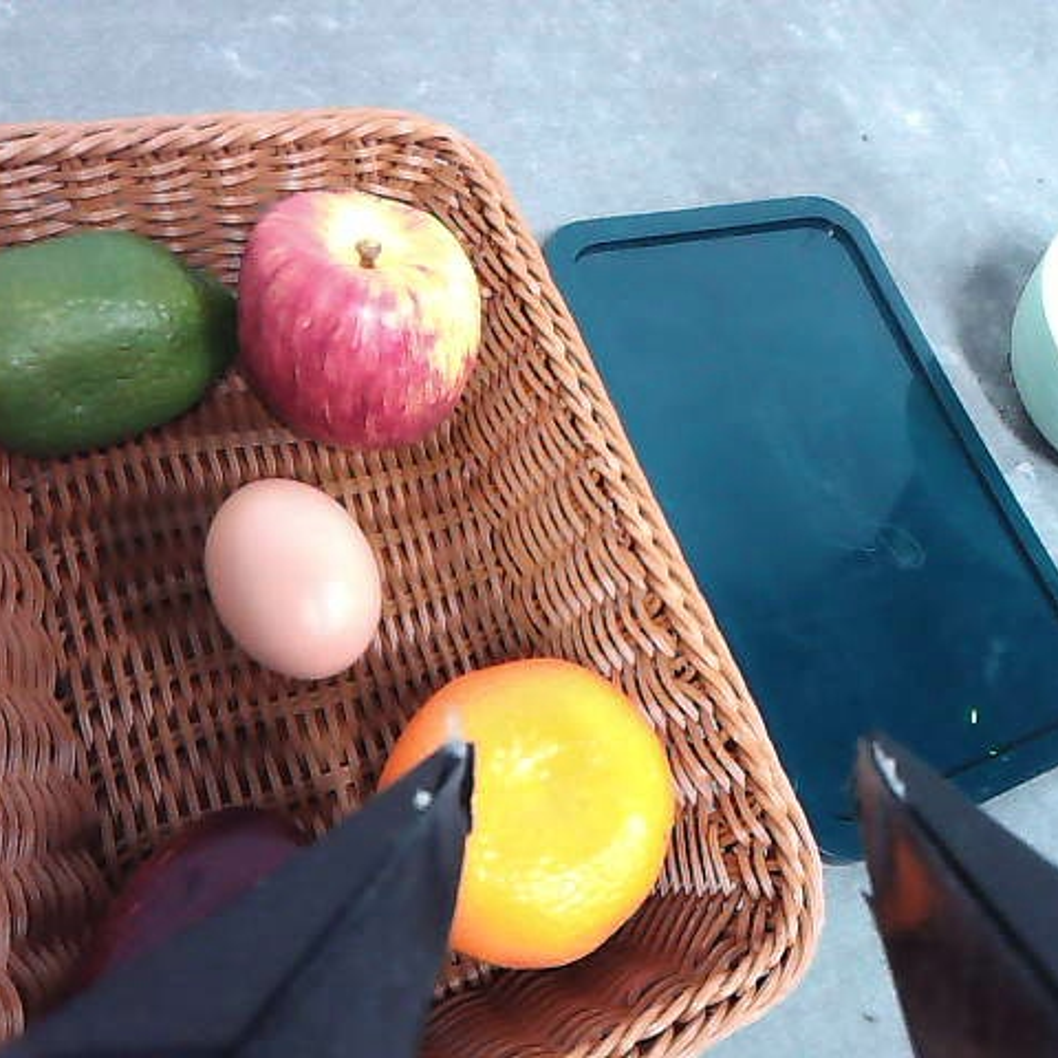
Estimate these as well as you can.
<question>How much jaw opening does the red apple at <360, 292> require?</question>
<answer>approx. 0.068 meters</answer>
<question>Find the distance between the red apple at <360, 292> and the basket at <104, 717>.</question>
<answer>approx. 0.136 meters</answer>
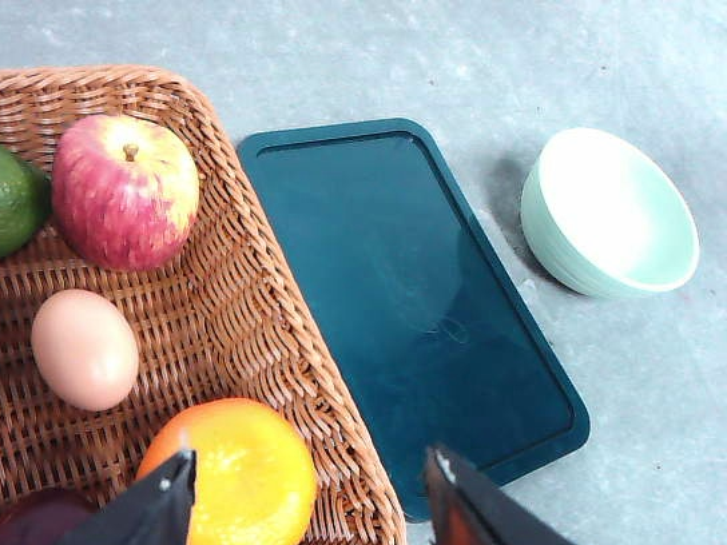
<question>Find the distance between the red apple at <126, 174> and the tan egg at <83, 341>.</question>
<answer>approx. 0.079 meters</answer>
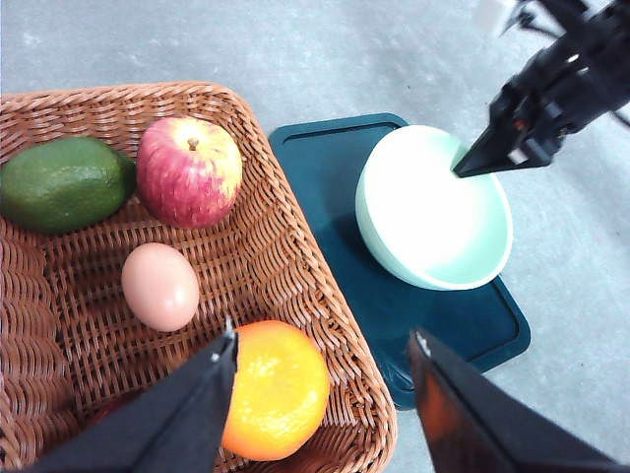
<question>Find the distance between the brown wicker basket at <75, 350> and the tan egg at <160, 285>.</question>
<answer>approx. 0.068 meters</answer>
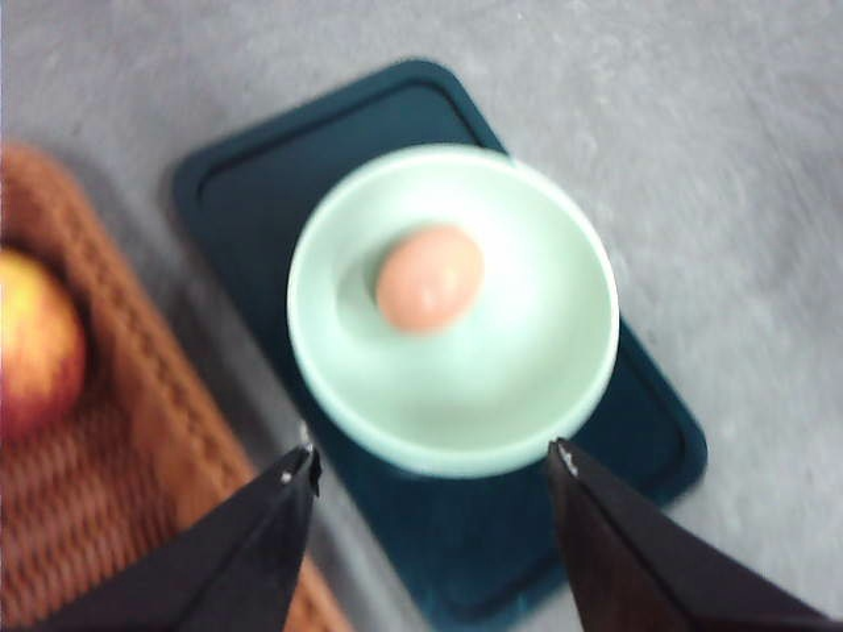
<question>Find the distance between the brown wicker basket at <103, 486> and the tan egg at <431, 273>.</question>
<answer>approx. 0.167 meters</answer>
